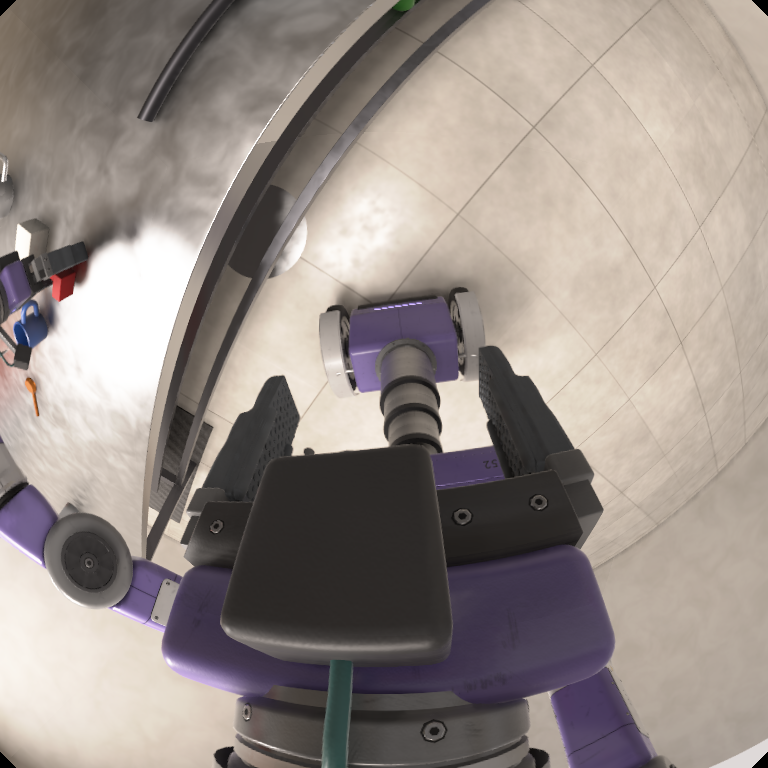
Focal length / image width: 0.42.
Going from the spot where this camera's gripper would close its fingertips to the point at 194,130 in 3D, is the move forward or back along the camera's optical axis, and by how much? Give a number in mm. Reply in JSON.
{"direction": "forward", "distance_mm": 64}

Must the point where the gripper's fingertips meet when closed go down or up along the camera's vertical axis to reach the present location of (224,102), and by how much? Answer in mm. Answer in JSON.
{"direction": "up", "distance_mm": 290}

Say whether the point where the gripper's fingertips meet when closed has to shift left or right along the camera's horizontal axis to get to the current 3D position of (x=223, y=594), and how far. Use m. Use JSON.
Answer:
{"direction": "left", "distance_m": 0.034}

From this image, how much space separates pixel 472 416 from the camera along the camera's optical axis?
5.274 ft

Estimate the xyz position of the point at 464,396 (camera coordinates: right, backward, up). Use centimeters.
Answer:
(39.5, -153.9, -6.1)

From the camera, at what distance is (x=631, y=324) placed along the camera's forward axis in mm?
1297

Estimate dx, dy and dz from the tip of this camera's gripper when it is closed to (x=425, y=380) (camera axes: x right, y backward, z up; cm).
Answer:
(10.6, -65.6, 0.9)

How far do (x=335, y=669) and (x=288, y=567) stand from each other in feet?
0.056

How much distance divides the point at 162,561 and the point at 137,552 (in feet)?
7.537

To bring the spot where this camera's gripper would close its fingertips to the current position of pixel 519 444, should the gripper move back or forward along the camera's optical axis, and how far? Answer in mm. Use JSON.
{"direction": "back", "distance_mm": 65}

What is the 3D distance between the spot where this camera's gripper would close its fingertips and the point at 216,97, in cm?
34.8

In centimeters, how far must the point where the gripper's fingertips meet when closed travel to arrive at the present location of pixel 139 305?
38.1

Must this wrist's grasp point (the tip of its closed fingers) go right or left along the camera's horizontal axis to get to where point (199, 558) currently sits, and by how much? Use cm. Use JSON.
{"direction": "left", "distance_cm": 4.5}

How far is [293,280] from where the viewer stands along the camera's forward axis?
1.227 metres

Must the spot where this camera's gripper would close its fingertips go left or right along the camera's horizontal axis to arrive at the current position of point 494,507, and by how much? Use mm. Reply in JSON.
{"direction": "right", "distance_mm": 25}

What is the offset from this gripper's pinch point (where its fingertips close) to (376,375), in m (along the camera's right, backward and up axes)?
(-0.024, -0.883, 0.028)

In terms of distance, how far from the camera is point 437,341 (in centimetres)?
97.5

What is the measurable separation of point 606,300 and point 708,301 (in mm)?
901

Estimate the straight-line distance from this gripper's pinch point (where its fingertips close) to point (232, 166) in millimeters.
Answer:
289

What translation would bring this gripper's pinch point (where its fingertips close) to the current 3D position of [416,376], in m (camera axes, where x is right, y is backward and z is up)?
(0.083, -0.658, 0.019)
